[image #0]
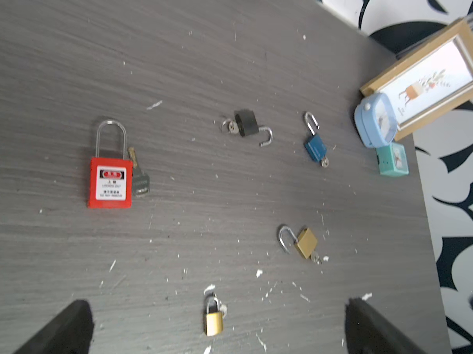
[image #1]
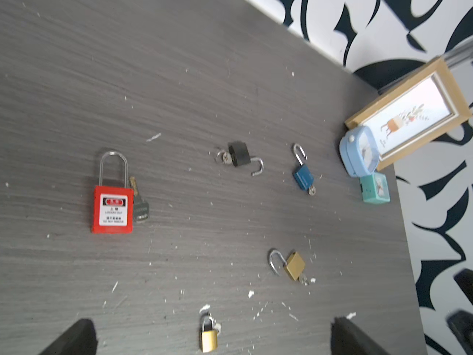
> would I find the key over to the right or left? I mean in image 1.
Left
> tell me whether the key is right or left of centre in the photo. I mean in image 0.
Left
